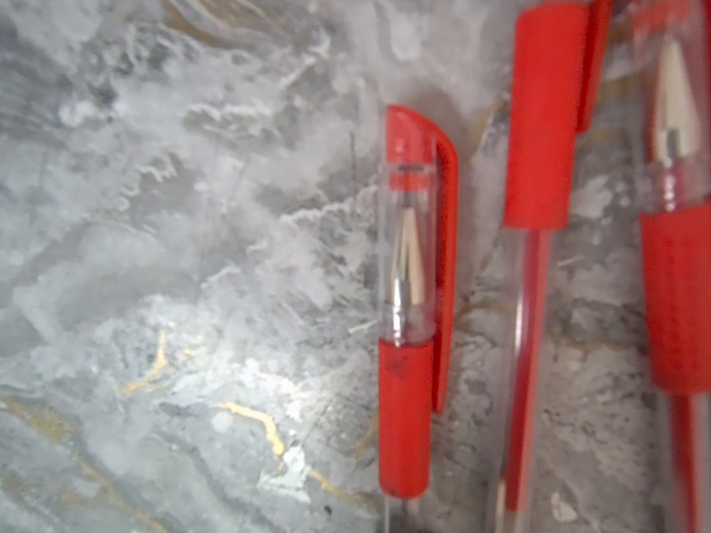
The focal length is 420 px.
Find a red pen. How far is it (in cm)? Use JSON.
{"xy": [405, 312], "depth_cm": 7.5}
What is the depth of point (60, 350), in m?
0.094
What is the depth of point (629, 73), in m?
0.068
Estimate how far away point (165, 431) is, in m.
0.096
